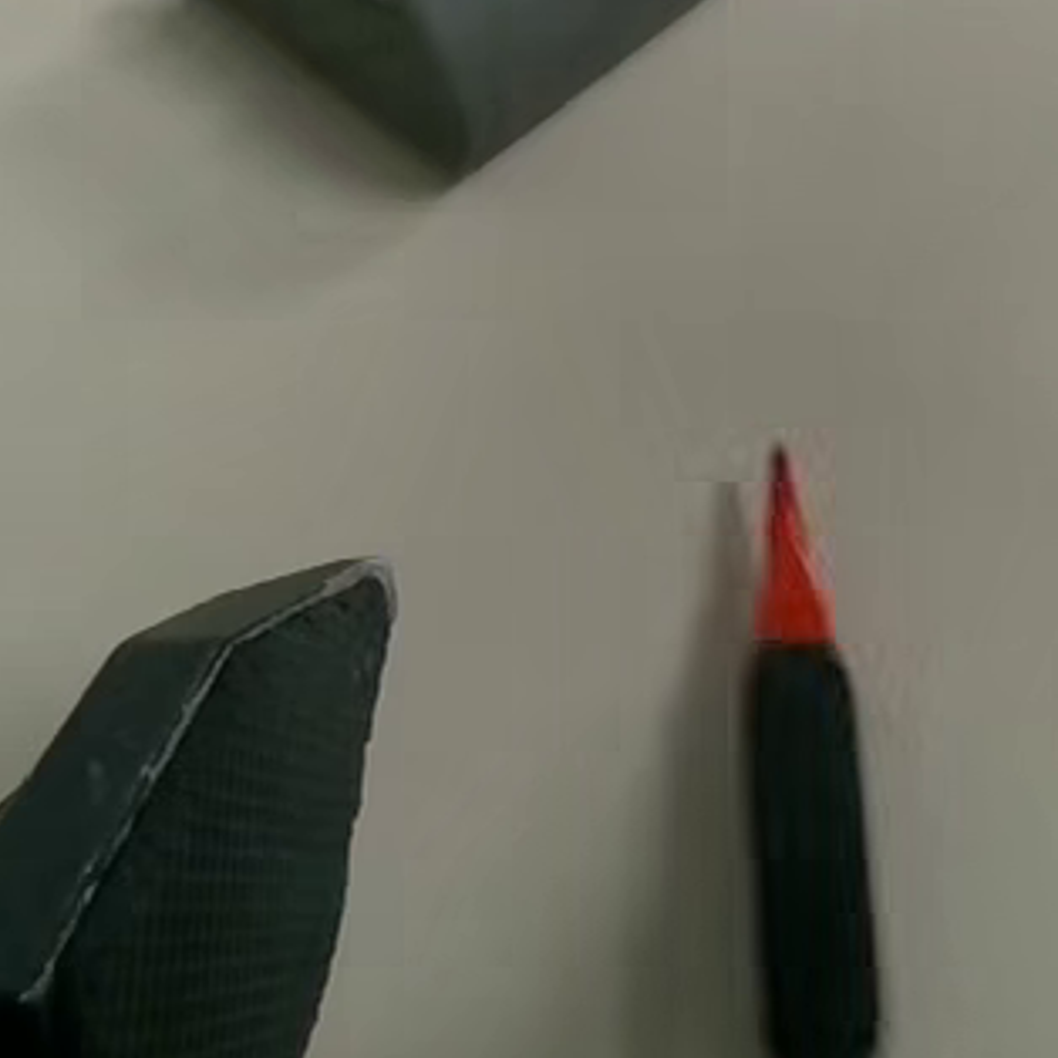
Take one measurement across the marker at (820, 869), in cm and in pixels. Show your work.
Physical span: about 1.1 cm
Edges: (757, 875), (868, 866)
Span in pixels = sqrt((868 - 757)^2 + (875 - 866)^2) = 111 px
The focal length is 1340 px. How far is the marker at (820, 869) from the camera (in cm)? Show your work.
Distance from the camera = focal length * physical span / span in pixels = 1340 * 1.1 / 111 = 13.3 cm
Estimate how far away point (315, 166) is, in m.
0.189
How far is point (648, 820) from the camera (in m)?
0.145
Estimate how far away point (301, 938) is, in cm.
8.1
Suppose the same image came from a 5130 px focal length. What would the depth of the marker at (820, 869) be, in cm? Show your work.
Distance from the camera = focal length * physical span / span in pixels = 5130 * 1.1 / 111 = 50.8 cm
